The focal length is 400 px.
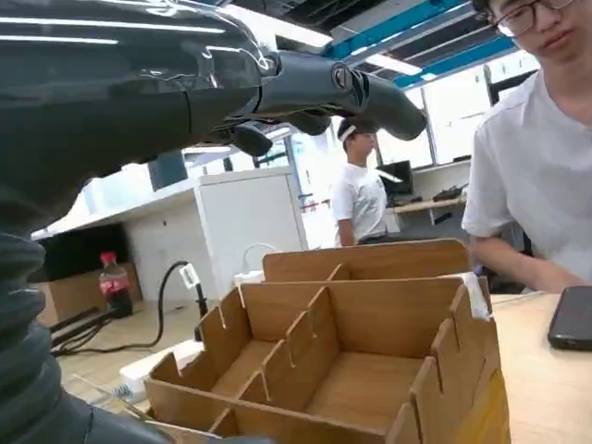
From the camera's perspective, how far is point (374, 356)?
270mm

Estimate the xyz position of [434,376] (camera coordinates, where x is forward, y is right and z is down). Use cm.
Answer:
(17.6, 6.3, 7.0)

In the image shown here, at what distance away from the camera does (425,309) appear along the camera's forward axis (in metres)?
0.24

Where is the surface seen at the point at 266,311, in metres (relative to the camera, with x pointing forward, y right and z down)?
(0.328, -0.024, 0.074)

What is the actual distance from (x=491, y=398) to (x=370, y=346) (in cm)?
8.2

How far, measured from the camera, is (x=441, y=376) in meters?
0.18

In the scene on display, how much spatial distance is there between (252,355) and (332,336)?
0.09 meters

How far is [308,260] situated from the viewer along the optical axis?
32.2cm

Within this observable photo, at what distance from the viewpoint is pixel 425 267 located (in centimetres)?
25.7

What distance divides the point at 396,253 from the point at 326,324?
70 millimetres

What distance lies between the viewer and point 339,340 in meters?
0.29

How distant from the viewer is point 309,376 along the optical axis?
0.854 feet

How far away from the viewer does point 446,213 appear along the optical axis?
2415 mm

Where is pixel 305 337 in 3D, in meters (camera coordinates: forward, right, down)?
(0.261, 0.007, 0.076)

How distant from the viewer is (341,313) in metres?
0.28
